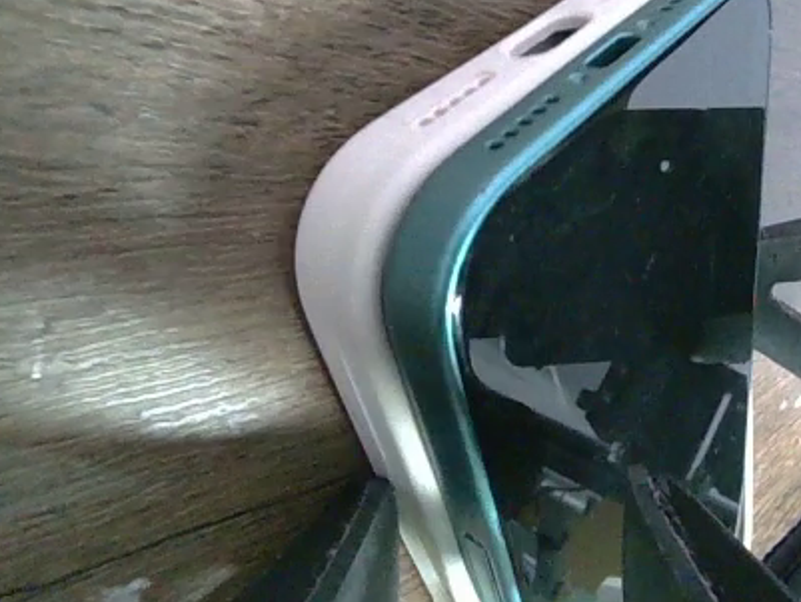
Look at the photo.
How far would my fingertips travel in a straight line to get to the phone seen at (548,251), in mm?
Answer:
approx. 38 mm
